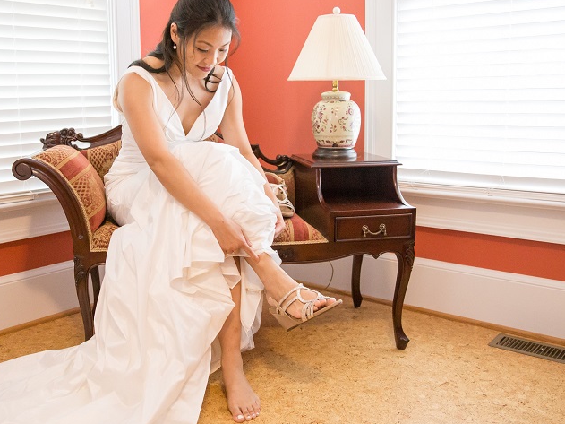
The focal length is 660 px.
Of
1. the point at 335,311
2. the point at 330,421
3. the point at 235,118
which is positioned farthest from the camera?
the point at 335,311

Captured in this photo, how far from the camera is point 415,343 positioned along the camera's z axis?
9.19ft

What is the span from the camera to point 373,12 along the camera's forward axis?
3162 mm

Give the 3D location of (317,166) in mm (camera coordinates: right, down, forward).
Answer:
(139, -184, 2716)

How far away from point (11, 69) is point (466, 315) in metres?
2.29

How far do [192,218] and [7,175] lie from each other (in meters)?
1.14

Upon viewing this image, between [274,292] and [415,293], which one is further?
[415,293]

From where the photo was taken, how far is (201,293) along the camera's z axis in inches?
84.3

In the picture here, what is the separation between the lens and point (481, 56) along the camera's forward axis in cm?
289

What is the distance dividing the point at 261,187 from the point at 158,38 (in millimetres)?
1497

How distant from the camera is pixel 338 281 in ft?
11.5

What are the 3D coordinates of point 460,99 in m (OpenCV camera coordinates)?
(0.76, -0.48, 2.97)

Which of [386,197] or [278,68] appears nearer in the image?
[386,197]

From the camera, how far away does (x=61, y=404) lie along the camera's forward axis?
78.1 inches

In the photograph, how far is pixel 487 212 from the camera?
2.95 metres

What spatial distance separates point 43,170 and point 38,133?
72 centimetres

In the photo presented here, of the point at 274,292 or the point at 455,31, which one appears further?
the point at 455,31

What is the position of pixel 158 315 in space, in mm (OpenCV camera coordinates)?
(-390, 328, 2068)

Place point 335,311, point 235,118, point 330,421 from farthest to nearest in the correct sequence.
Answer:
point 335,311 → point 235,118 → point 330,421

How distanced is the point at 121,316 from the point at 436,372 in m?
1.19

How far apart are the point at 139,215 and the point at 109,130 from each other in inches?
34.9

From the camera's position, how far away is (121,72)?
3.23 metres

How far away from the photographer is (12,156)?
9.32 ft
